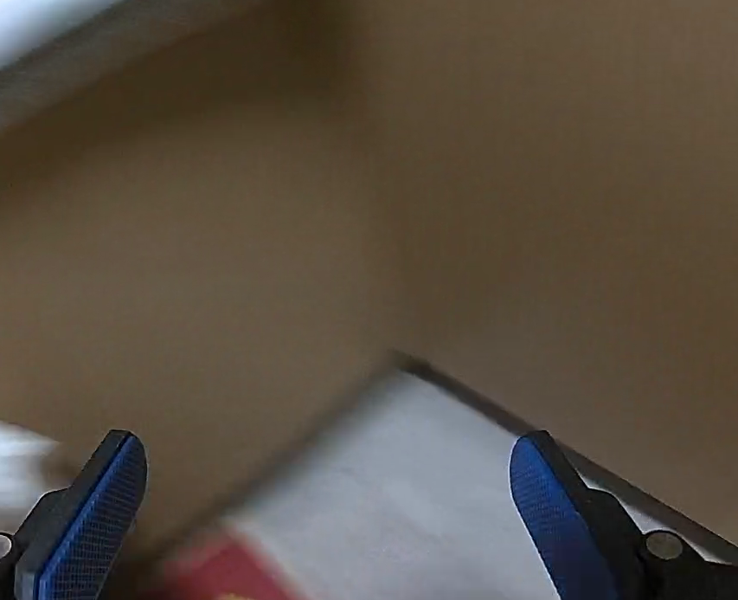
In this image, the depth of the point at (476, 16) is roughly 35.9 cm.
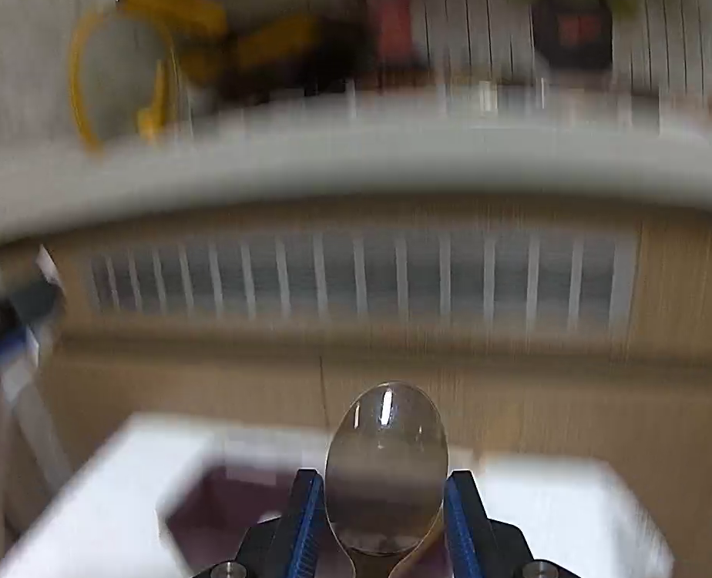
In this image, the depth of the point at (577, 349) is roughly 38.5 cm.
